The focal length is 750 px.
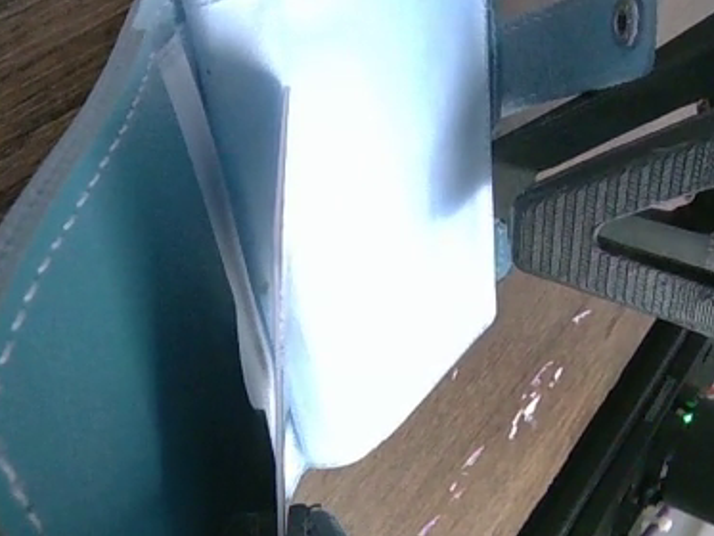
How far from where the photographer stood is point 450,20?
13.3cm

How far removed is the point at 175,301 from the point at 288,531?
0.115 ft

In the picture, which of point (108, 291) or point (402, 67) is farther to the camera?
point (402, 67)

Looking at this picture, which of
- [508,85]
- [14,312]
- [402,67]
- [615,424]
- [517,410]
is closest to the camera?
[14,312]

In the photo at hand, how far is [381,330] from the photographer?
5.71 inches

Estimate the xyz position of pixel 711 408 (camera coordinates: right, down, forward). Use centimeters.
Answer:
(18.3, 7.4, 40.8)

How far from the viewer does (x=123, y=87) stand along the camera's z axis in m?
0.09

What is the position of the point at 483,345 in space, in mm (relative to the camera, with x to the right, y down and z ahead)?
(36, 23, 223)

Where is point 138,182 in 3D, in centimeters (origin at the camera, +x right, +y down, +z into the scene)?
(-2.8, -1.1, 9.4)

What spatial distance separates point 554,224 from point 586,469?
0.25 m

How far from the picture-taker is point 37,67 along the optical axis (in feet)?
0.29

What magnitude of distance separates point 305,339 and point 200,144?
0.137ft

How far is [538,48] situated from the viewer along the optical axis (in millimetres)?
152

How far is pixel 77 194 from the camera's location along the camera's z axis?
8.4cm

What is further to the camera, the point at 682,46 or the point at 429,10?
the point at 682,46

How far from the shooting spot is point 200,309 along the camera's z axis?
0.352 ft

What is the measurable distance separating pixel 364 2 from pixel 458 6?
0.082 feet

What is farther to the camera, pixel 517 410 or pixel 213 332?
pixel 517 410

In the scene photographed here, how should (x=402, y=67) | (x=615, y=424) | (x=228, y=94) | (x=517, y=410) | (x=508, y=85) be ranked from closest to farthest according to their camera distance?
(x=228, y=94)
(x=402, y=67)
(x=508, y=85)
(x=517, y=410)
(x=615, y=424)

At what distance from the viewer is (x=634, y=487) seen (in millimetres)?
396

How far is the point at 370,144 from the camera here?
126mm

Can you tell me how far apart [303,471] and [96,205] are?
87 millimetres

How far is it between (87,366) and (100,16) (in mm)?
45
